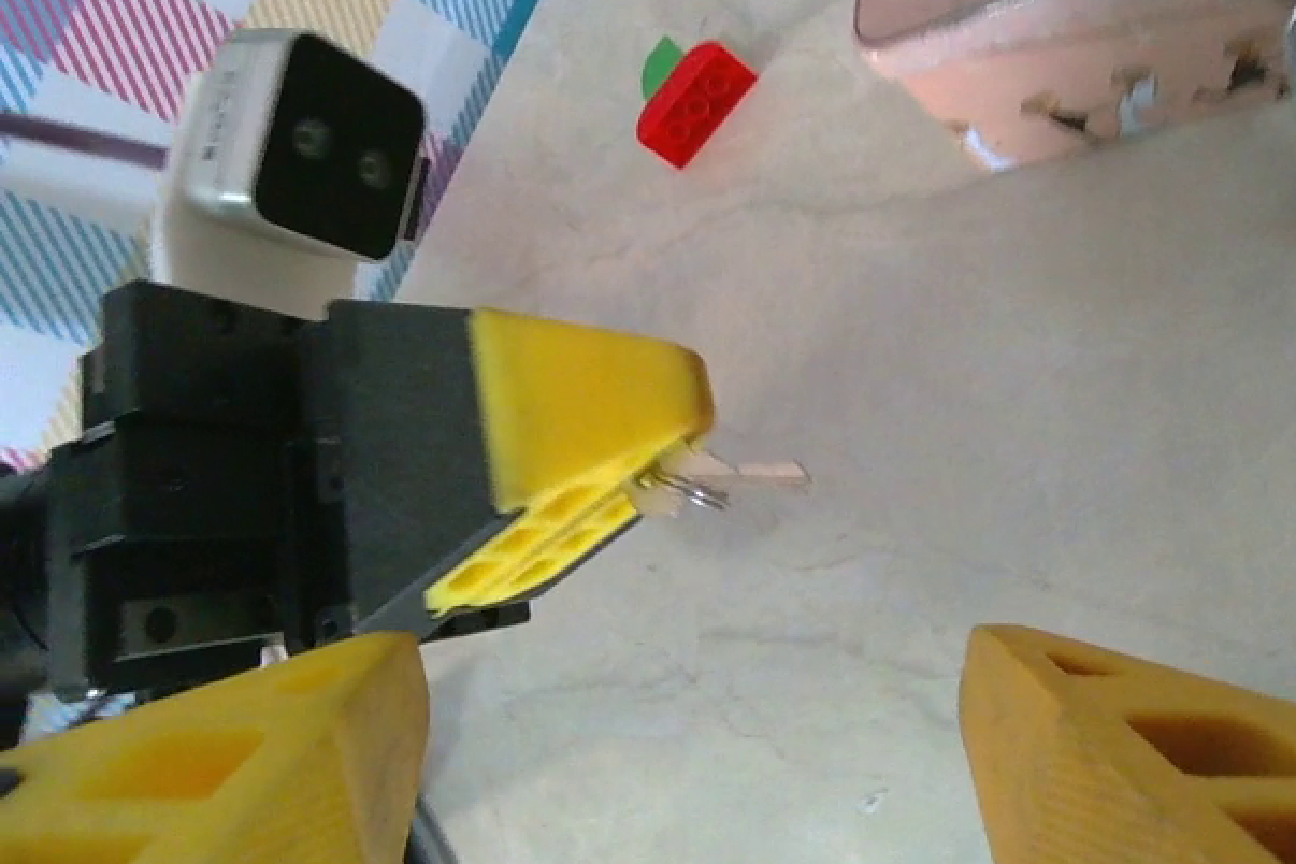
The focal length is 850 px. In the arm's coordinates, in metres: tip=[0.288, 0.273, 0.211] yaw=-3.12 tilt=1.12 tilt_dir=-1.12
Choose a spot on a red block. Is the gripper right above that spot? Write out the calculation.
Red block: at (693, 102)
Going straight down, the gripper lands at: (1186, 750)
Offset right in the image ~ -0.142 m
Offset up in the image ~ 0.311 m
Image right, in the arm's axes = (cos(yaw), sin(yaw)) = (cos(-3.12), sin(-3.12)) = (-1.000, -0.022)
Image up, in the arm's axes = (-sin(yaw), cos(yaw)) = (0.022, -1.000)
Move = offset right * image right + offset up * image up = -0.142 * (-1.000, -0.022) + 0.311 * (0.022, -1.000) = (0.149, -0.308) m
Target = tip + move = (0.288, 0.273) + (0.149, -0.308) = (0.437, -0.035) m
Length of the move = sqrt(0.149**2 + (-0.308)**2) = 0.342 m
Lined up (within 0.02 m)? 0.342 >= 0.02, so no
